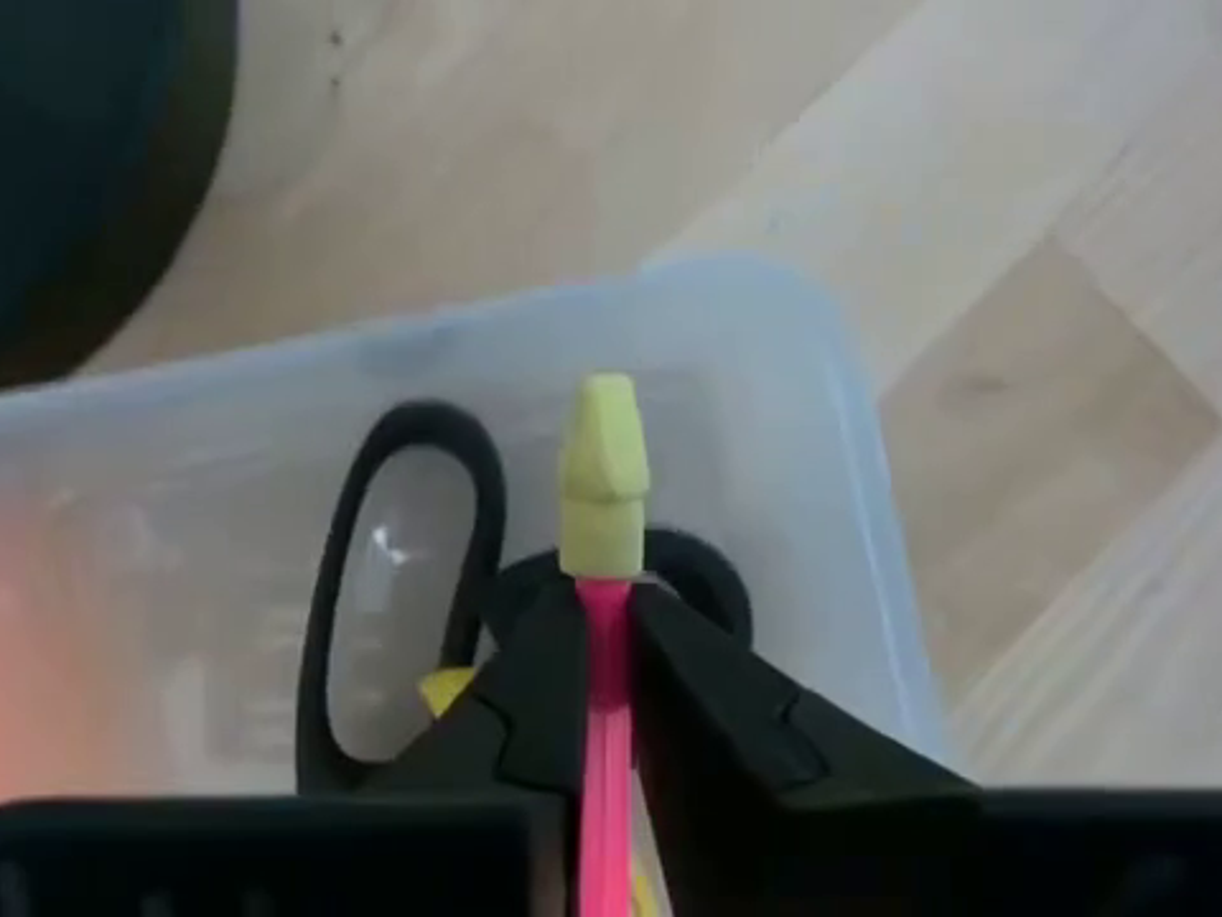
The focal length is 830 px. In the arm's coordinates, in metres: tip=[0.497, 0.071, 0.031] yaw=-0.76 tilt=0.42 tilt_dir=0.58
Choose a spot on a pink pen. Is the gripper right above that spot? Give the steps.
Pink pen: at (602, 520)
Where the gripper would land: (568, 592)
Gap right in the picture: about -0.002 m
Gap up in the picture: about 0.012 m
Picture right, in the arm's axes = (cos(yaw), sin(yaw)) = (cos(-0.76), sin(-0.76)) = (0.725, -0.689)
Picture up, in the arm's axes = (-sin(yaw), cos(yaw)) = (0.689, 0.725)
Move = gap right * picture right + gap up * picture up = -0.002 * (0.725, -0.689) + 0.012 * (0.689, 0.725) = (0.007, 0.010) m
Goal = tip + move = (0.497, 0.071) + (0.007, 0.010) = (0.504, 0.081) m
Length of the move = sqrt(0.007^2 + 0.010^2) = 0.012 m
Lined up (within 0.02 m)? 0.012 < 0.02, so yes
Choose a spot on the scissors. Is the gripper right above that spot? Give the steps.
Scissors: at (393, 574)
Where the gripper would land: (568, 592)
Gap right in the picture: about -0.028 m
Gap up in the picture: about 0.003 m
Picture right, in the arm's axes = (cos(yaw), sin(yaw)) = (cos(-0.76), sin(-0.76)) = (0.725, -0.689)
Picture up, in the arm's axes = (-sin(yaw), cos(yaw)) = (0.689, 0.725)
Move = gap right * picture right + gap up * picture up = -0.028 * (0.725, -0.689) + 0.003 * (0.689, 0.725) = (-0.018, 0.021) m
Goal = tip + move = (0.497, 0.071) + (-0.018, 0.021) = (0.479, 0.092) m
Length of the move = sqrt((-0.018)^2 + 0.021^2) = 0.028 m
Lined up (within 0.02 m)? 0.028 >= 0.02, so no
